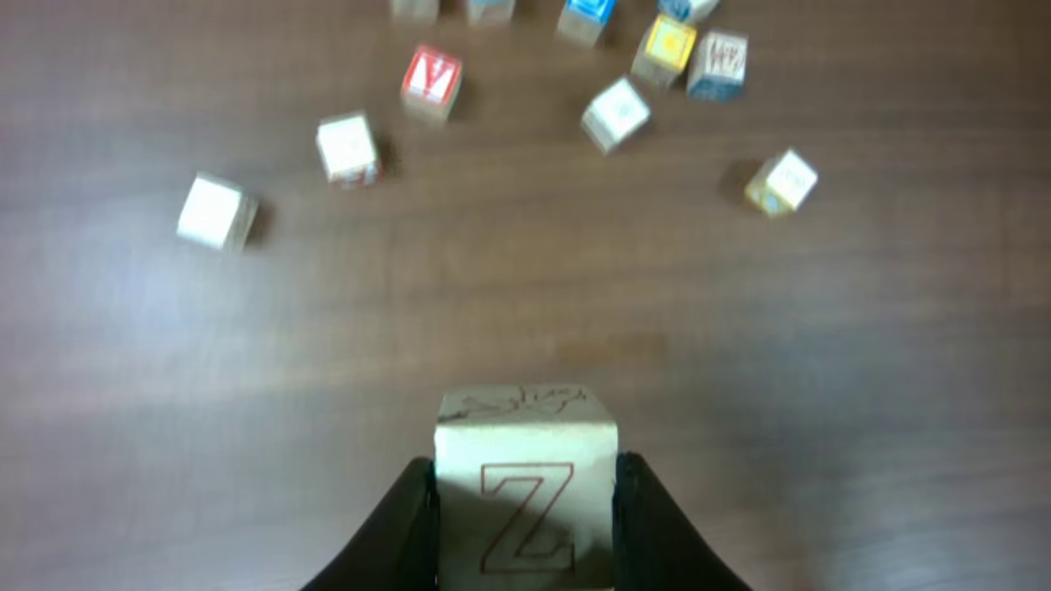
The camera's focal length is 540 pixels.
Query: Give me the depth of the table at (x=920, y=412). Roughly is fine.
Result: 0.40 m.
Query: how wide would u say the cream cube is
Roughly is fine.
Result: 0.03 m.
